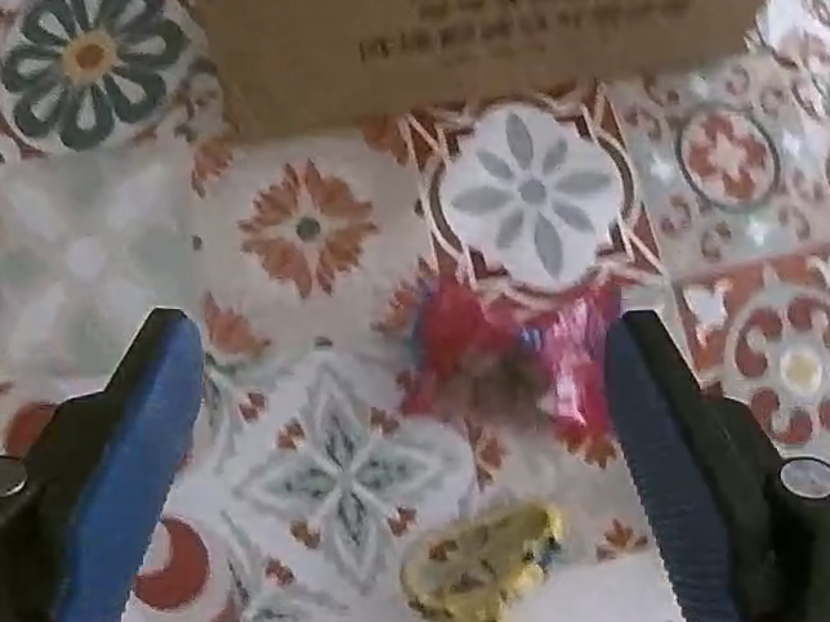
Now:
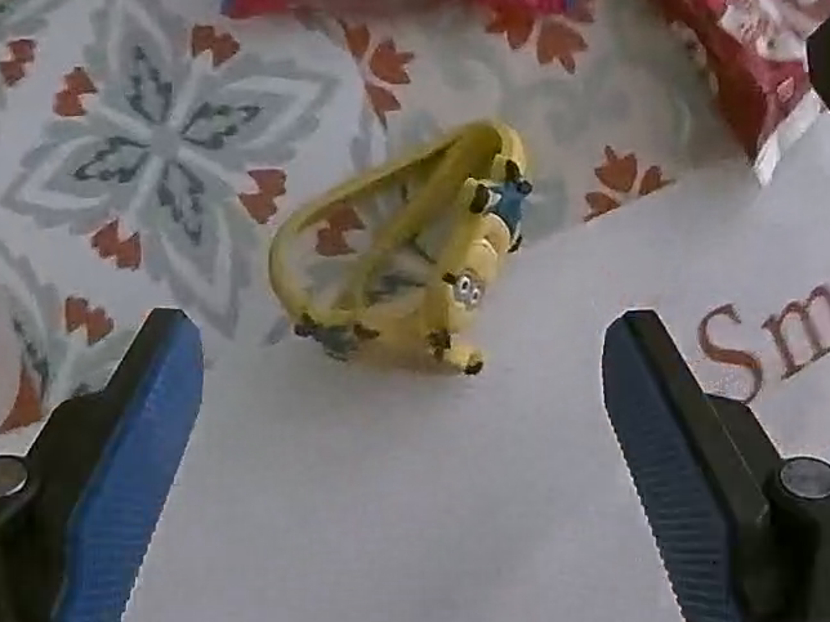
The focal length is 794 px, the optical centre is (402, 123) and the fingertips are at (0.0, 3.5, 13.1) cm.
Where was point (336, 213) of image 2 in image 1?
[444, 540]
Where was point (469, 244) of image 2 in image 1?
[518, 574]
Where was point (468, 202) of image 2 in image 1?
[522, 554]
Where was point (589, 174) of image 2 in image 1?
[600, 535]
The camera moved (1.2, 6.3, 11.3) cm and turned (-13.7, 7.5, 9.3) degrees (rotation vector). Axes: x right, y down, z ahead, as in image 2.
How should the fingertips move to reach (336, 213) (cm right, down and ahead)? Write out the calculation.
Match in image 1: (444, 540)
Lens distortion: too large to triangulate
Depth ≈ 17.0 cm
Right of the camera = (x − centre x) × depth / focal length = (336 − 402) × 17.0 / 794 = -1.4 cm
Down from the camera = (y − centre y) × depth / focal length = (213 − 123) × 17.0 / 794 = 1.9 cm
From the fingertips = (right, down, depth) − fingertips = (-1.4, 1.9, 17.0) − (0.0, 3.5, 13.1) = (-1.4, -1.6, 3.9) cm
Between the fingers? no
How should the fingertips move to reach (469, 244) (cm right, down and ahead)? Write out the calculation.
Match in image 1: (518, 574)
Lens distortion: too large to triangulate
Depth ≈ 14.7 cm
Right of the camera = (x − centre x) × depth / focal length = (469 − 402) × 14.7 / 794 = 1.2 cm
Down from the camera = (y − centre y) × depth / focal length = (244 − 123) × 14.7 / 794 = 2.2 cm
From the fingertips = (right, down, depth) − fingertips = (1.2, 2.2, 14.7) − (0.0, 3.5, 13.1) = (1.2, -1.3, 1.6) cm
Between the fingers? no
